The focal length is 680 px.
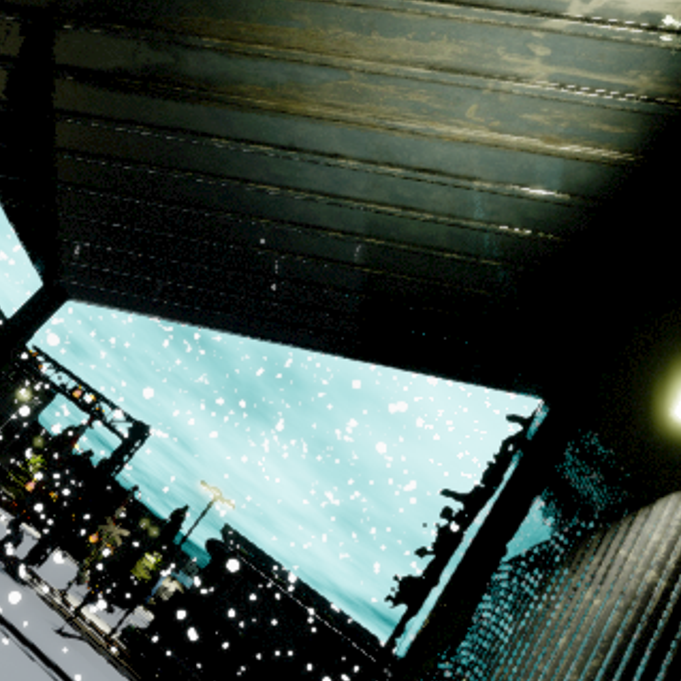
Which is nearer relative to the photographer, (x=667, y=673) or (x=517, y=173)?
(x=667, y=673)

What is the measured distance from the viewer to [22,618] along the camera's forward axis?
69.8ft

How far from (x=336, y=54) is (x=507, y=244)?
7.61 ft

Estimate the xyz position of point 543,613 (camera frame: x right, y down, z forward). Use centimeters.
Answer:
(116, 161, 425)

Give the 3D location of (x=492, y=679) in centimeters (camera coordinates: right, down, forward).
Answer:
(89, 207, 435)

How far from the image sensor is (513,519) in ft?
20.8

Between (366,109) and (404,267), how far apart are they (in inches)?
76.6

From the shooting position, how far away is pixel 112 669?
1083 inches

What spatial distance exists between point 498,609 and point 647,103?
11.9 feet

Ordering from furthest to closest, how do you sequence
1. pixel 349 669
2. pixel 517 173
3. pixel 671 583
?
1. pixel 349 669
2. pixel 517 173
3. pixel 671 583

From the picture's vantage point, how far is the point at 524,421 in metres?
8.57

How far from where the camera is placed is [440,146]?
5187 millimetres

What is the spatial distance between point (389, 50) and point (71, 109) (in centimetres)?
267

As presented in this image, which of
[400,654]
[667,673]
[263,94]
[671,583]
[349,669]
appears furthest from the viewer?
[349,669]

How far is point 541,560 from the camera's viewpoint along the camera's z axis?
5069 millimetres

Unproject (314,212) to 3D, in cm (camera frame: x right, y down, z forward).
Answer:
(-26, -113, 609)

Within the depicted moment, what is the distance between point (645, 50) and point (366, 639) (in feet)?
168

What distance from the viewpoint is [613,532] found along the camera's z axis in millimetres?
4027

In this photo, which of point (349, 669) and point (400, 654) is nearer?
point (400, 654)

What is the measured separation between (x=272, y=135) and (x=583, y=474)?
3.52 meters

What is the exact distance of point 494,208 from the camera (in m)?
5.69

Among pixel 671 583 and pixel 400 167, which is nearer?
pixel 671 583

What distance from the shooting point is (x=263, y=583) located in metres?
50.3
